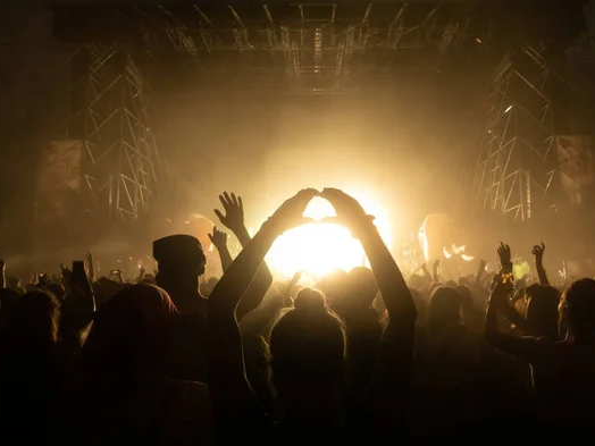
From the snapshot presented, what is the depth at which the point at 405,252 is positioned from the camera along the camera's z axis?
20163mm

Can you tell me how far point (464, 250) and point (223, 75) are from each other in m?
11.6

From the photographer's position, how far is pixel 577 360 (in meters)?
2.37

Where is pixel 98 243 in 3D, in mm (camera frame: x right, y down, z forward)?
(-6530, 671, 16917)

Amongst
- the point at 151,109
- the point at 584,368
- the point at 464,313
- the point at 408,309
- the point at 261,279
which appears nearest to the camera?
the point at 408,309

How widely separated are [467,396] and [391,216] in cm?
1944

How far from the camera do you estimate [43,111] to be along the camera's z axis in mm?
19584

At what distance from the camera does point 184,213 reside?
831 inches

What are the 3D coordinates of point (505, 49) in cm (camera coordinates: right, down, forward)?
(726, -606, 1750)

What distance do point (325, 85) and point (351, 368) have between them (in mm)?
20453

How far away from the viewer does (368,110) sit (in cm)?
2203

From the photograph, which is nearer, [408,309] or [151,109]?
[408,309]

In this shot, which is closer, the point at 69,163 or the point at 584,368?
the point at 584,368

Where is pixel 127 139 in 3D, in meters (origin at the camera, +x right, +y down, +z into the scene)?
(-7.27, -3.60, 22.05)

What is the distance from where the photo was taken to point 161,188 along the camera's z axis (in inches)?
818

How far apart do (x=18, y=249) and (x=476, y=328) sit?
58.4ft

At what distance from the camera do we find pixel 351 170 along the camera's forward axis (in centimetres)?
2265

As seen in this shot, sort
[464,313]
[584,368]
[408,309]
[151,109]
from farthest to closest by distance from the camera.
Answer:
1. [151,109]
2. [464,313]
3. [584,368]
4. [408,309]

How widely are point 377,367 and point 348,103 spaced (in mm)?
21155

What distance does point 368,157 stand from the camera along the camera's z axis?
2236 centimetres

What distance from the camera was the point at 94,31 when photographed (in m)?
17.1

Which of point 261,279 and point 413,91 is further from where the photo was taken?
point 413,91

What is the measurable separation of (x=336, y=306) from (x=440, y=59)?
1850cm
